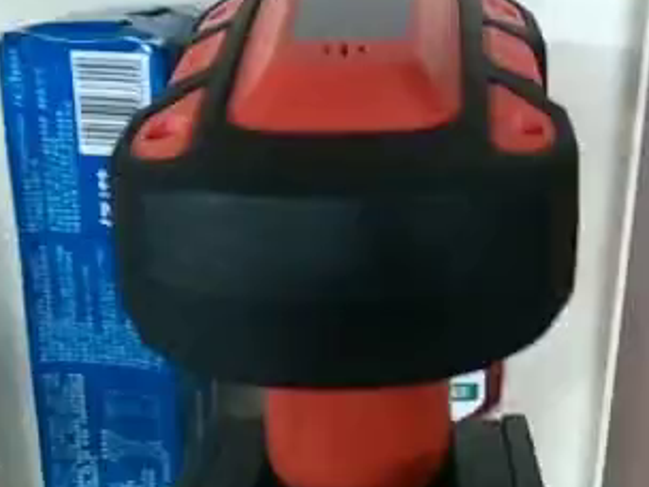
<question>Which one's nearer, the surface at [363, 453] or the red-and-black scanner near [353, 171]?</question>
<answer>The red-and-black scanner near [353, 171].</answer>
<question>Estimate the distance between the camera and the surface at [20, 161]. Spell it out.</question>
<answer>Twenty-eight centimetres.</answer>
<question>At what distance from the camera does the surface at [276, 210] appear? Spell it out.</question>
<answer>Nine centimetres.</answer>
<question>What distance separates the surface at [291, 280] from the camera? Spell it out.</question>
<answer>Nine centimetres.</answer>
<question>How far apart, point to point, are the surface at [270, 236] and the red-and-black scanner near [353, 171]? Spell it out.</question>
<answer>One centimetre.</answer>
<question>depth of the surface at [244, 250]
Spell it out.</question>
<answer>Nine centimetres.</answer>
<question>What is the distance between the surface at [20, 161] and the surface at [291, 280], measured point to point? Spell it out.</question>
<answer>Twenty-one centimetres.</answer>
